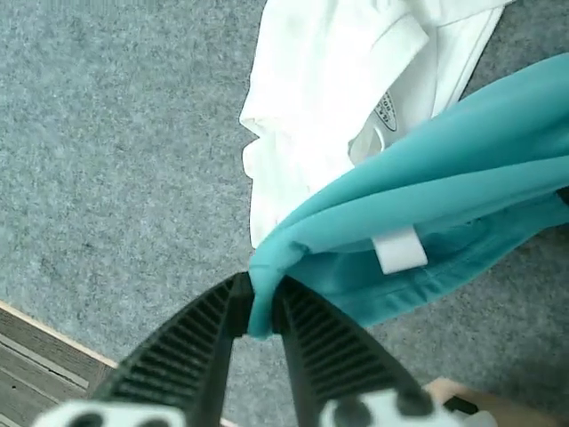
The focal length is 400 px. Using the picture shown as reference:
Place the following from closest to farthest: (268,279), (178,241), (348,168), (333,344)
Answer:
1. (333,344)
2. (268,279)
3. (348,168)
4. (178,241)

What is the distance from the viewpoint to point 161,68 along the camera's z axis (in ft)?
0.970

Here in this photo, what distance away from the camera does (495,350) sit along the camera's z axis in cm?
23.2

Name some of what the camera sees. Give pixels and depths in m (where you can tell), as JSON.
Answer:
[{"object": "teal shirt", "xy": [444, 223]}, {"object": "counter", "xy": [108, 178], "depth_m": 0.309}]

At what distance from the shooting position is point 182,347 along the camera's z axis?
0.312 feet

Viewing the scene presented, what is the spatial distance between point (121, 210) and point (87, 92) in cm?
9.6

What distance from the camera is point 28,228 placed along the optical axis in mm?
330

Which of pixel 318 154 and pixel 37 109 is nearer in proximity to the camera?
pixel 318 154

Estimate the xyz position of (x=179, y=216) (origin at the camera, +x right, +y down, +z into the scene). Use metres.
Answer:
(-0.076, 0.002, 0.293)

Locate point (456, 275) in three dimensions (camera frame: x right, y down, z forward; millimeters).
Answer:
(84, 30, 194)

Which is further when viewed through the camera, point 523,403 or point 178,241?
point 178,241

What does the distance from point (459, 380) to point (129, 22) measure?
33.2 cm

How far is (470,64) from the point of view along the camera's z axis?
234 mm

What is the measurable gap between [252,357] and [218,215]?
10.1cm

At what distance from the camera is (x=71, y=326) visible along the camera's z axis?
0.319 m

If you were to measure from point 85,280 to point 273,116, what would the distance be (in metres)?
0.203

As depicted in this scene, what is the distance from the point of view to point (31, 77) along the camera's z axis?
0.328 m

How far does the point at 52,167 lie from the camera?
1.060ft
